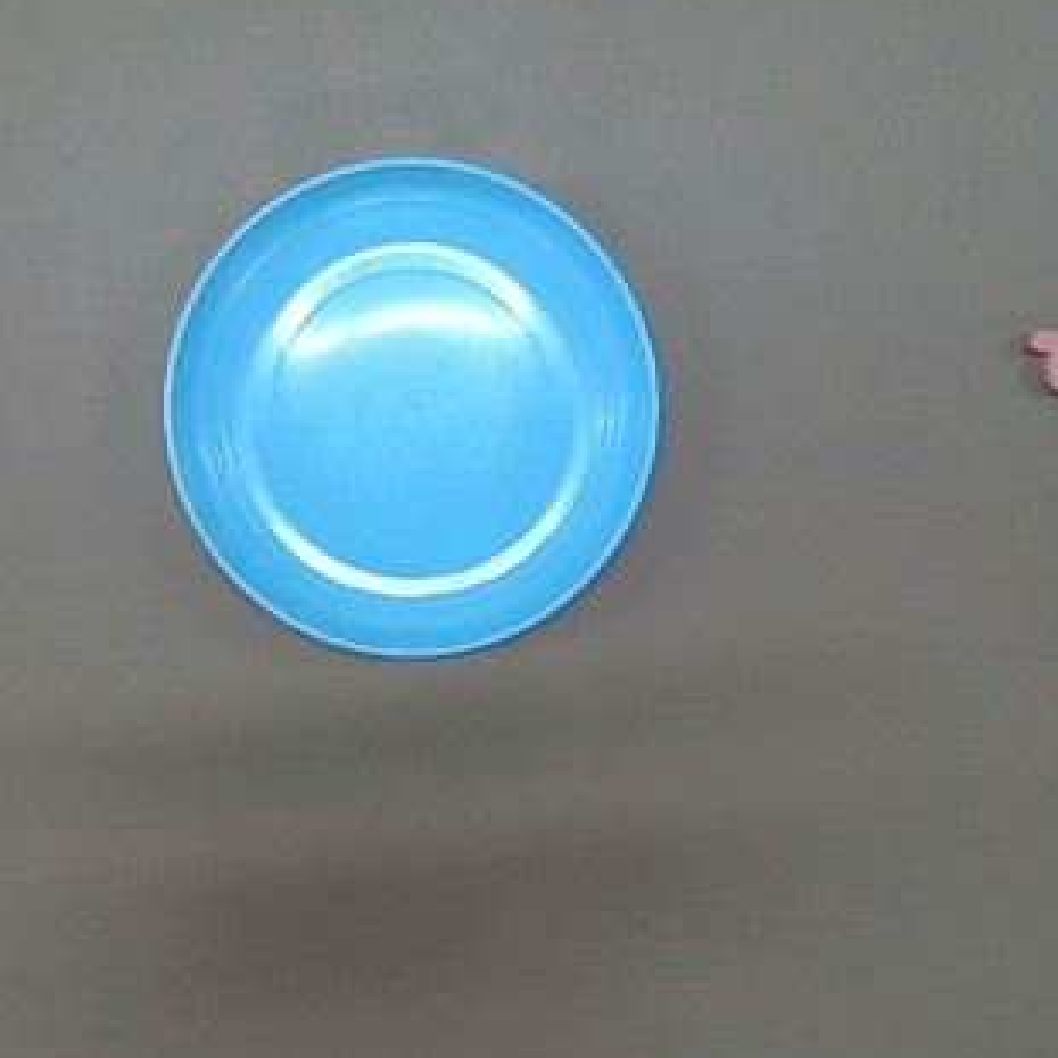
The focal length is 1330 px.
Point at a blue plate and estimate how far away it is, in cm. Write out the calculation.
Pixel: (407, 390)
Endpoints: (411, 162), (411, 656)
Size in pixels = 656 − 162 = 494 px
Real size ≈ 19.7 cm
Distance from the camera = focal length × real size ÷ size in pixels = 1330 × 19.7 ÷ 494 = 53.0 cm
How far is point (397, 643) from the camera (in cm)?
54.7
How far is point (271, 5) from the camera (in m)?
0.527
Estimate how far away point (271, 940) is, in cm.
58.5
